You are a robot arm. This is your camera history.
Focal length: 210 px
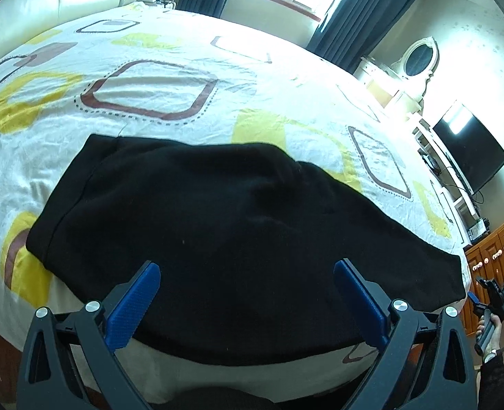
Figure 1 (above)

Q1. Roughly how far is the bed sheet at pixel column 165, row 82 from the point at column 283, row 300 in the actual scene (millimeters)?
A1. Approximately 379 mm

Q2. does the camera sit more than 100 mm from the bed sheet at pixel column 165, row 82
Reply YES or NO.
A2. YES

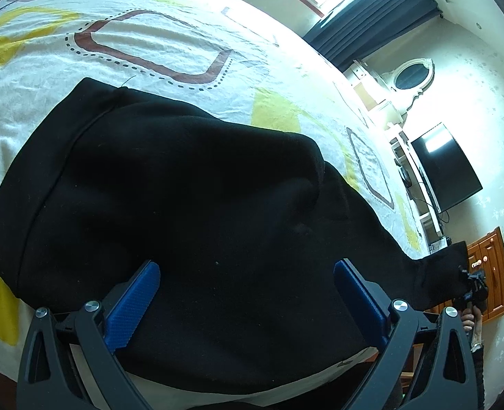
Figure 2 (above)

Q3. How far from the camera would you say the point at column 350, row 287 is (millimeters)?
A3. Approximately 89 mm

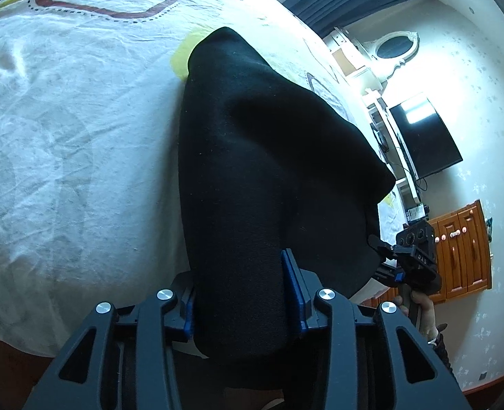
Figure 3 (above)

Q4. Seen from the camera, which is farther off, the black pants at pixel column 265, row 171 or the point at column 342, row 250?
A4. The point at column 342, row 250

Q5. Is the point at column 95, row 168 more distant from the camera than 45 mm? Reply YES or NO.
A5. YES

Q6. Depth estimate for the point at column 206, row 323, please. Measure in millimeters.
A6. Approximately 81 mm

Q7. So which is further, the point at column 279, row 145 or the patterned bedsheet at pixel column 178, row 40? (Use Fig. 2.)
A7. The patterned bedsheet at pixel column 178, row 40

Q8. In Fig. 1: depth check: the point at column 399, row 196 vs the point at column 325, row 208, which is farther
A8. The point at column 399, row 196

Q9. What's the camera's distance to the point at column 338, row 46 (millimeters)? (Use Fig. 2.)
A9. Approximately 2156 mm

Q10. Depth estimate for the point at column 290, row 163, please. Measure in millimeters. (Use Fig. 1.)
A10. Approximately 229 mm

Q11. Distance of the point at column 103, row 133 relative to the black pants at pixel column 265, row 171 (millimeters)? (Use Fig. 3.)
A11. Approximately 108 mm

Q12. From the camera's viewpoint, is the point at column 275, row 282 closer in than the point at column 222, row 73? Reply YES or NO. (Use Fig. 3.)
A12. YES

